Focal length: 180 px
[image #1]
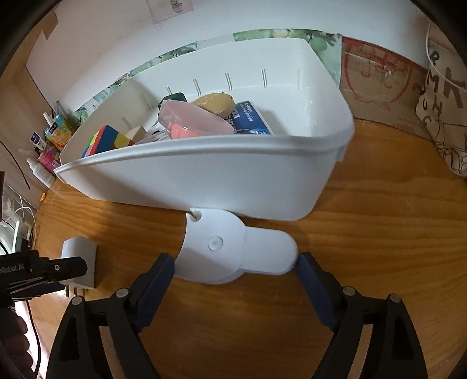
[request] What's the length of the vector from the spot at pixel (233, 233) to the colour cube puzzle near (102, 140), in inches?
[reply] 6.0
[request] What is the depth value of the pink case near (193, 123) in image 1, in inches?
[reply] 4.5
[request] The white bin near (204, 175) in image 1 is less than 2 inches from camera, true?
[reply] No.
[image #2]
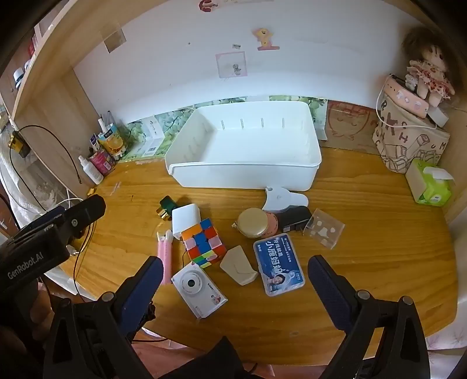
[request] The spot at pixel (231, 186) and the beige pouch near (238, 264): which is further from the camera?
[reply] spot at pixel (231, 186)
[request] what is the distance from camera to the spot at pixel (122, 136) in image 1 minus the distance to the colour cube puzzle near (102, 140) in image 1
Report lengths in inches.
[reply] 0.9
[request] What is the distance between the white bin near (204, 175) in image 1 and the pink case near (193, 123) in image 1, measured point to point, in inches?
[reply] 1.9
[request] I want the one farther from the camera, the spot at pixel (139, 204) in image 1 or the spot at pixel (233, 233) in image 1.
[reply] spot at pixel (139, 204) in image 1
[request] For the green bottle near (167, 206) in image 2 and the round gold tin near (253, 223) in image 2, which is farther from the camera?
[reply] green bottle
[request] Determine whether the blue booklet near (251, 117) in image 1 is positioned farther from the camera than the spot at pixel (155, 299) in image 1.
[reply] Yes.
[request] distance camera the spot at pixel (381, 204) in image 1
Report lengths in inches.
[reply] 4.7
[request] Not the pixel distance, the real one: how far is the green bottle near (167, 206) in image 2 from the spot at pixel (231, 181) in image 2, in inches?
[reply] 5.4
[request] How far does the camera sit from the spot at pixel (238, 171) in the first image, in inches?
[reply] 3.2
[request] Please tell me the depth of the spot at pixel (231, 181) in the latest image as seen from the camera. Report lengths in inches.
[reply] 13.9
